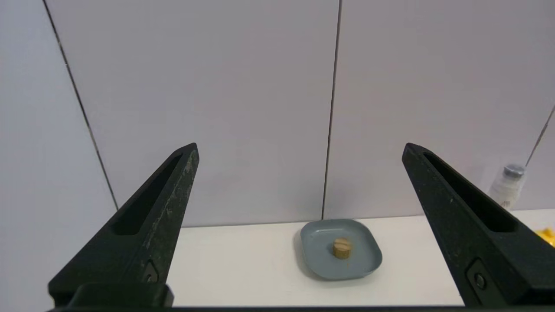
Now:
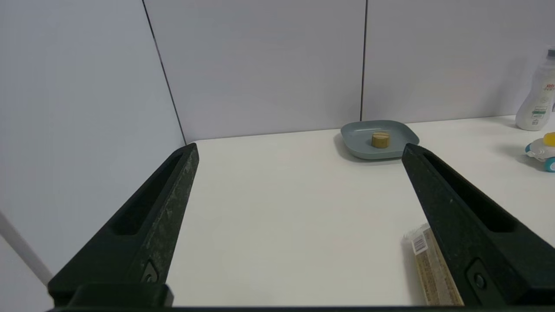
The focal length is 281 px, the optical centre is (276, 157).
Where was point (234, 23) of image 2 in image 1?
[186, 118]
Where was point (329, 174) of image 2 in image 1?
[286, 300]
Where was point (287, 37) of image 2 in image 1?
[245, 135]
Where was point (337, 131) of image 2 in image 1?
[297, 227]
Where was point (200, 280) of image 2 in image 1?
out of view
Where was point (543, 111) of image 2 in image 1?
hidden
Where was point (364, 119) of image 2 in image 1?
[326, 217]
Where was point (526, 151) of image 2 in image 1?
hidden
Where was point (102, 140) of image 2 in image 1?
out of view
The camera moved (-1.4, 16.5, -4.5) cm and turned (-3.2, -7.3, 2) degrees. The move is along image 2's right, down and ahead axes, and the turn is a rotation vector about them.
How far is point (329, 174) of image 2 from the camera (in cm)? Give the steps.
Same point in image 1: (286, 300)
Lens distortion: small
Corrected for the turn = (286, 300) rotated by (3.2, 7.3, -2) degrees = (326, 281)
Parallax in y = 281 − 174 = 107 px
Pixels from centre = 281 − 157 = 124 px
Depth = (focal length × move down − pixels from centre × move ahead) / parallax = (281 × 16.5 − 124 × (-4.5)) / 107 = (4636.5 − (-558)) / 107 = 5194.5 / 107 = 48.5 cm
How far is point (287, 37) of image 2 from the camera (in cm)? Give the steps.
Same point in image 1: (245, 135)
Lens distortion: small
Corrected for the turn = (245, 135) rotated by (3.2, 7.3, -2) degrees = (280, 120)
Parallax in y = 120 − 37 = 83 px
Pixels from centre = 120 − 157 = -37 px
Depth = (focal length × move down − pixels from centre × move ahead) / parallax = (281 × 16.5 − (-37) × (-4.5)) / 83 = (4636.5 − 166.5) / 83 = 4470 / 83 = 53.9 cm
